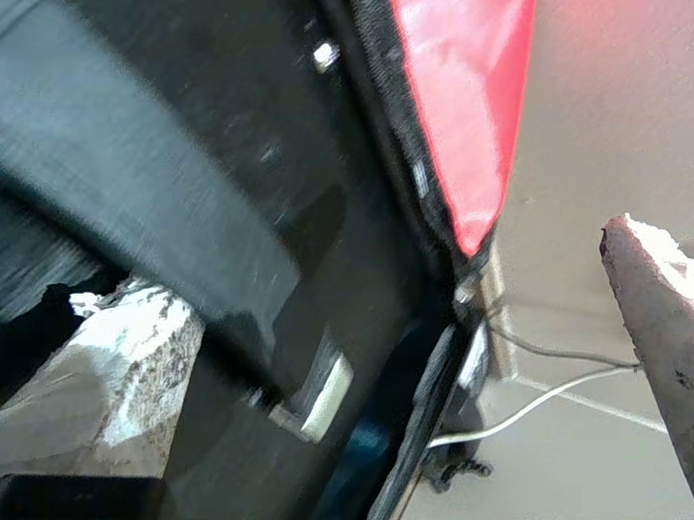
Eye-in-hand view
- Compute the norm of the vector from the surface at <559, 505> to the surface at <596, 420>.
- 0.126 meters
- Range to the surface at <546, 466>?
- 0.686 meters
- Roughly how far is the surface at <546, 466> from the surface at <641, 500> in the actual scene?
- 0.118 meters
